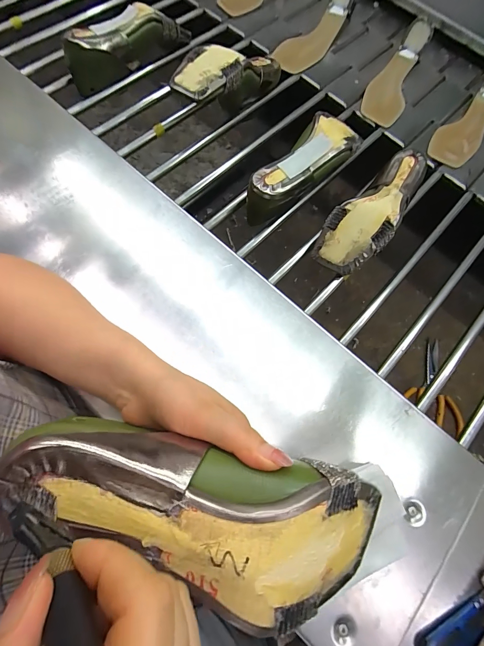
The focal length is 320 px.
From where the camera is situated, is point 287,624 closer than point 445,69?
Yes

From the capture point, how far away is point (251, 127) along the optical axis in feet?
2.356

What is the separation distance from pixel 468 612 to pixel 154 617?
0.354 metres

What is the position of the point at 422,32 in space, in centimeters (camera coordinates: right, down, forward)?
(32.7, -52.7, 57.5)

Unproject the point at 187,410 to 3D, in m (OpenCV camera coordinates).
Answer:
(-0.036, 0.058, 0.211)

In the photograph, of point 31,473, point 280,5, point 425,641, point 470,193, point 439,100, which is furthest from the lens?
point 280,5

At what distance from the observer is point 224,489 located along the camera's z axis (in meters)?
0.188

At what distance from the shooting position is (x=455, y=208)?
52.6 centimetres

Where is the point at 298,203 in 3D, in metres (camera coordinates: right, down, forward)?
(0.089, -0.188, 0.498)

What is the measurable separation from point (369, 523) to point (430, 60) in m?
0.827

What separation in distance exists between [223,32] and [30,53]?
1.171 ft

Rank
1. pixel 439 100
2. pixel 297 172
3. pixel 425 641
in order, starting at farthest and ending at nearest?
pixel 439 100
pixel 297 172
pixel 425 641

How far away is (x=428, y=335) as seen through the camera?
64.0cm

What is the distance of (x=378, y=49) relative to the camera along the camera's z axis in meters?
0.640

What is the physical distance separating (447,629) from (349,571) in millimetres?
179

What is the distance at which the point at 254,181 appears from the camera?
1.439 ft

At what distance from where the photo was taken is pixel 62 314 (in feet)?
0.853

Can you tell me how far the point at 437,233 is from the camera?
1.632 ft

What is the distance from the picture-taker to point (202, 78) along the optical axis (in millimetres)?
467

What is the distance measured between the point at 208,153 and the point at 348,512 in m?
0.809

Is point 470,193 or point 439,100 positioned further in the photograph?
point 439,100

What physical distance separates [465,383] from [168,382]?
633 mm

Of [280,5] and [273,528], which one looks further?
[280,5]
